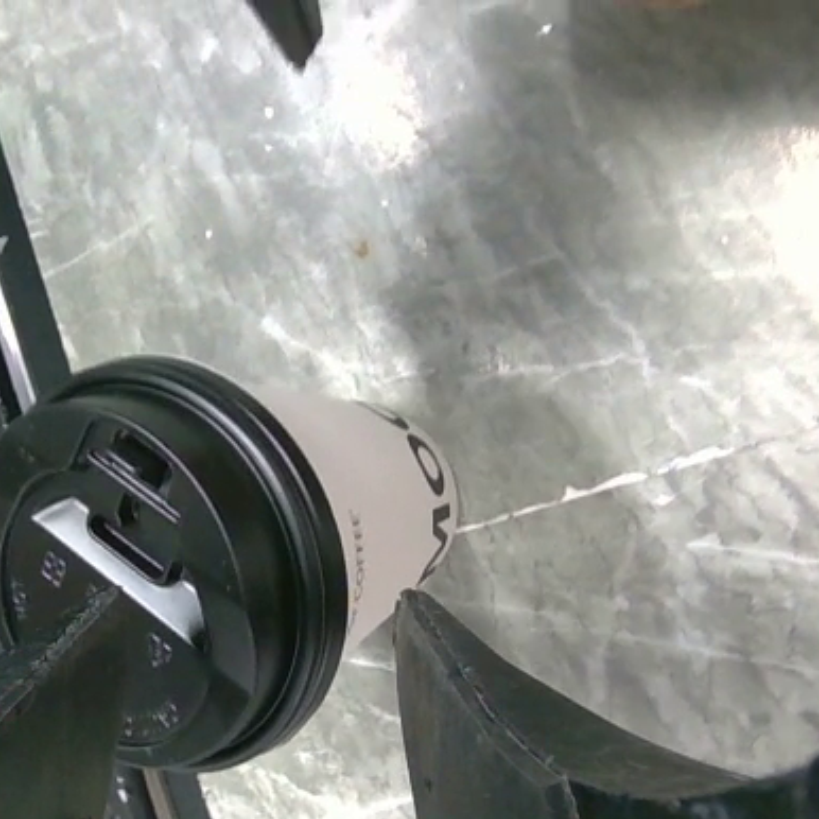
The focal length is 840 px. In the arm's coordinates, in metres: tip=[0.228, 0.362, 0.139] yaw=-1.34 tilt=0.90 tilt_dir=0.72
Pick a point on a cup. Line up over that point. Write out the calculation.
Cup: at (266, 518)
Spot straight below the gripper: (261, 607)
Gap right in the image ≈ -0.001 m
Gap up in the image ≈ 0.016 m
Image right, in the arm's axes = (cos(yaw), sin(yaw)) = (cos(-1.34), sin(-1.34)) = (0.229, -0.973)
Image up, in the arm's axes = (-sin(yaw), cos(yaw)) = (0.973, 0.229)
Move = gap right · image right + gap up · image up = -0.001 · (0.229, -0.973) + 0.016 · (0.973, 0.229) = (0.015, 0.005) m
Target = tip + move = (0.228, 0.362) + (0.015, 0.005) = (0.243, 0.367) m
Length of the move = √(0.015² + 0.005²) = 0.016 m
Already lined up (within 0.02 m)? 0.016 < 0.02, so yes
